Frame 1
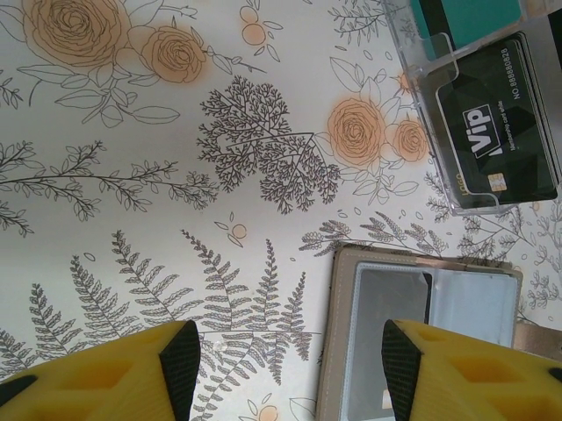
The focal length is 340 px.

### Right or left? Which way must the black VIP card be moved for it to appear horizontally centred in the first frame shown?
left

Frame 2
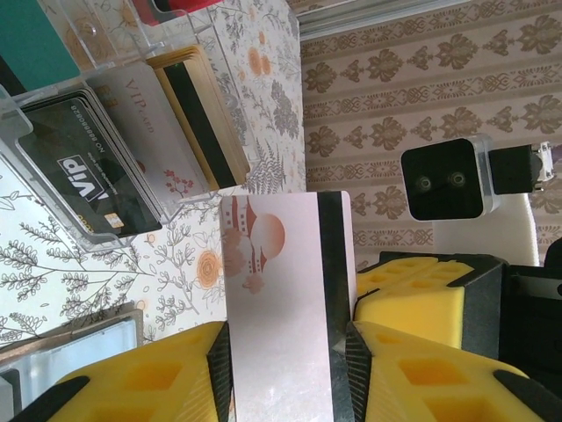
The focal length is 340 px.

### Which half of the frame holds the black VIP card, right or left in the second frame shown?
left

